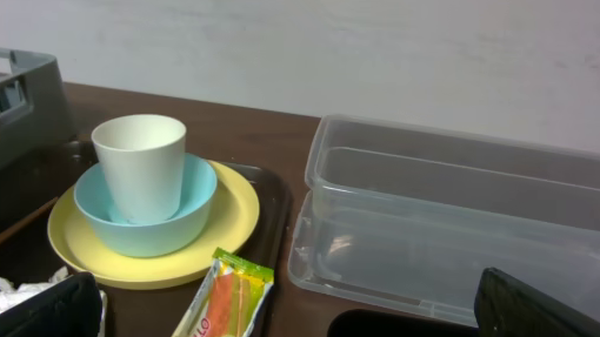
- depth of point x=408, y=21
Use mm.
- It's 526 mm away.
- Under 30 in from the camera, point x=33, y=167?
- Yes
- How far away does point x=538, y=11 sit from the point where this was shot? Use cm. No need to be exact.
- That's 50 cm.
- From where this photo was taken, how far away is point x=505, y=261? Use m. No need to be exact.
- Around 0.27 m.
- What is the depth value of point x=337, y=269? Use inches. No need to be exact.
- 12 in, roughly.
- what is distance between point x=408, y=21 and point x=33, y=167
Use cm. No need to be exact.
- Around 50 cm.
